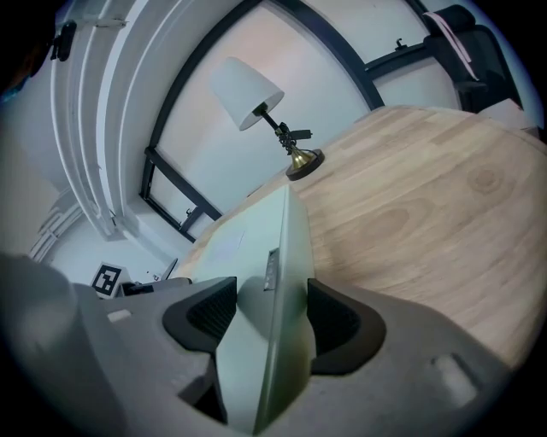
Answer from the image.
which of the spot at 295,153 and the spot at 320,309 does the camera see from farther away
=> spot at 295,153
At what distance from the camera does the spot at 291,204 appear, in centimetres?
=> 14.5
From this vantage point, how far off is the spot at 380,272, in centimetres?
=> 8.5
